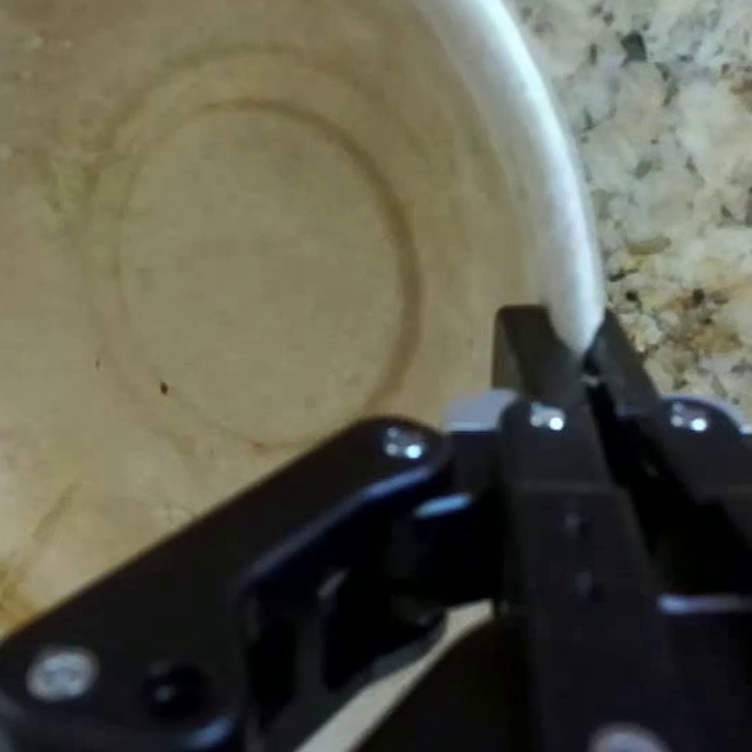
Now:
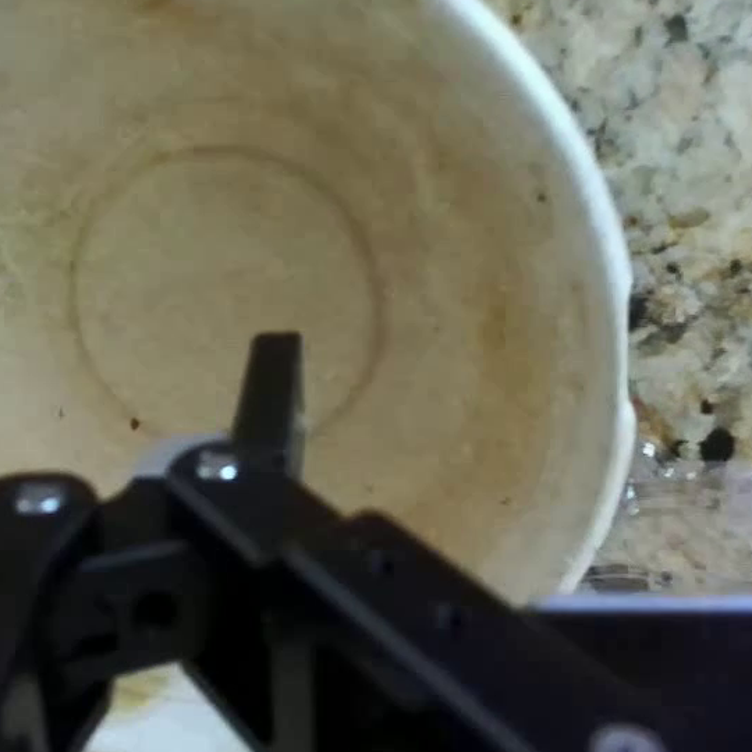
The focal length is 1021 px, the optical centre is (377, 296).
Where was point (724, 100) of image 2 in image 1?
[685, 123]
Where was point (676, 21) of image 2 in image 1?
[632, 39]
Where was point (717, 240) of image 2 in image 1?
[679, 268]
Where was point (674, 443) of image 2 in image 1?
hidden
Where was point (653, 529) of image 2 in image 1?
hidden
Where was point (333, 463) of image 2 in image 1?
hidden
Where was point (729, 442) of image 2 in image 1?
hidden
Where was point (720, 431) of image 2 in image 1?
hidden
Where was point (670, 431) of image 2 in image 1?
hidden
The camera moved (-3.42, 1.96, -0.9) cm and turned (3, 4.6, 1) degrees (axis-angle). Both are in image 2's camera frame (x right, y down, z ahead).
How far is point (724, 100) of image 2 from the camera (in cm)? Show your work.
In image 1: (685, 123)
Lens distortion: small
With the camera's turn undone = (685, 123) rotated by (-3, -4.6, -1) degrees = (593, 176)
Shift in x = 593 − 724 = -131 px
Pixels from centre = 593 − 377 = 216 px
Depth = (focal length × move right − pixels from centre × move ahead) ÷ shift = (1021 × (-3.42) − 216 × (-0.9)) ÷ (-131) = (-3491.82 − (-194.4)) ÷ (-131) = -3297.42 ÷ (-131) = 25.2 cm
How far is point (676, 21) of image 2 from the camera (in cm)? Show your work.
In image 1: (632, 39)
Lens distortion: small
With the camera's turn undone = (632, 39) rotated by (-3, -4.6, -1) degrees = (540, 95)
Shift in x = 540 − 676 = -136 px
Pixels from centre = 540 − 377 = 163 px
Depth = (focal length × move right − pixels from centre × move ahead) ÷ shift = (1021 × (-3.42) − 163 × (-0.9)) ÷ (-136) = (-3491.82 − (-146.7)) ÷ (-136) = -3345.12 ÷ (-136) = 24.6 cm
